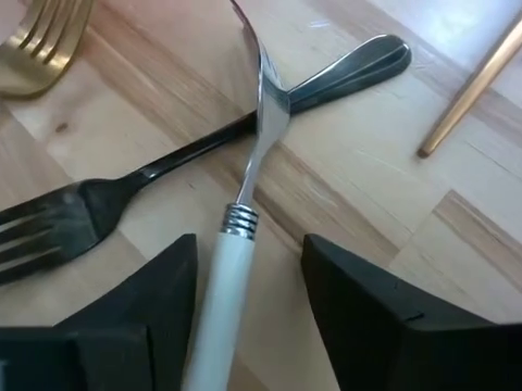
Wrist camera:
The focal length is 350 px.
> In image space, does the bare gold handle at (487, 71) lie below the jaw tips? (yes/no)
no
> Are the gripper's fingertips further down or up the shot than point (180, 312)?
up
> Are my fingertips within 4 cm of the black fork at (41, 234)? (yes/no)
no
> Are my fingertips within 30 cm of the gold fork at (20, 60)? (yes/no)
yes
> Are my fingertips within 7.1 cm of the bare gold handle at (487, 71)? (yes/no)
no
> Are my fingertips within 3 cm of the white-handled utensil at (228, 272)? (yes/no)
yes
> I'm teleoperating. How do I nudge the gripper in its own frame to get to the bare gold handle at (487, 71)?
right: 8.4 cm, up: 5.2 cm, forward: 3.7 cm
